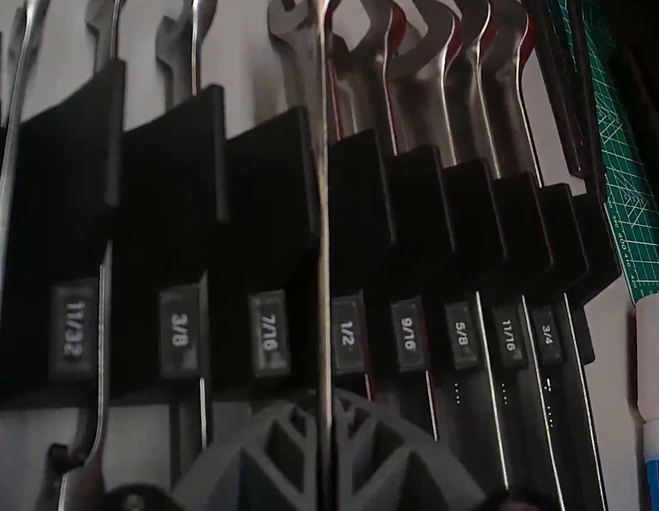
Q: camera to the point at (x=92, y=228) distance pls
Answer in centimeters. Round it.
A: 9
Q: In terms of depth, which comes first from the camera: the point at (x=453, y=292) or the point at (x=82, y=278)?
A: point at (x=82, y=278)
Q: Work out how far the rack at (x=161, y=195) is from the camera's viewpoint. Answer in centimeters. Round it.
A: 10
